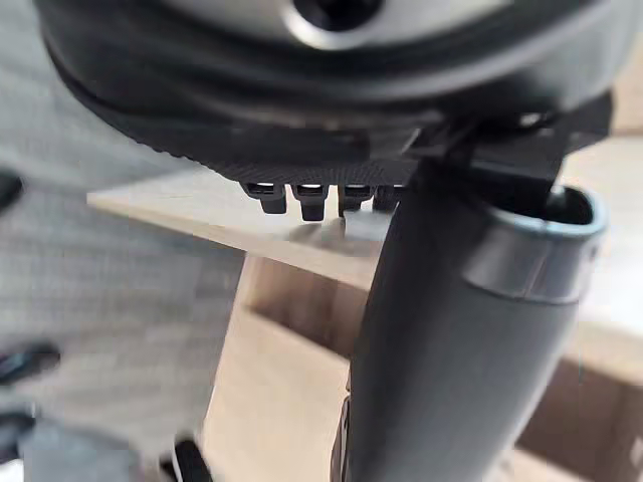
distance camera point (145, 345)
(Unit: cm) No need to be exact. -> 68
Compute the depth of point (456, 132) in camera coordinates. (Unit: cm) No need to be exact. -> 5
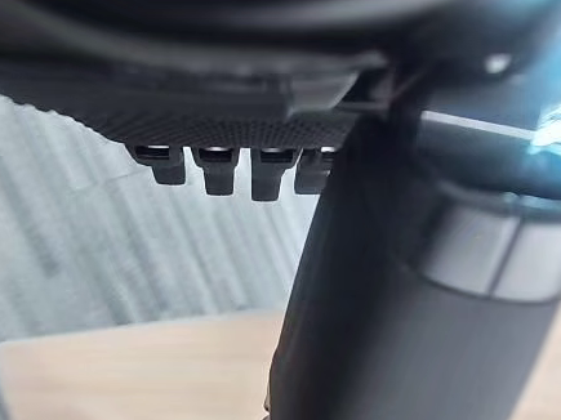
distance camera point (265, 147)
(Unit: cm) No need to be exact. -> 8
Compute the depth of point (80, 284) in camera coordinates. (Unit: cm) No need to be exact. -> 67
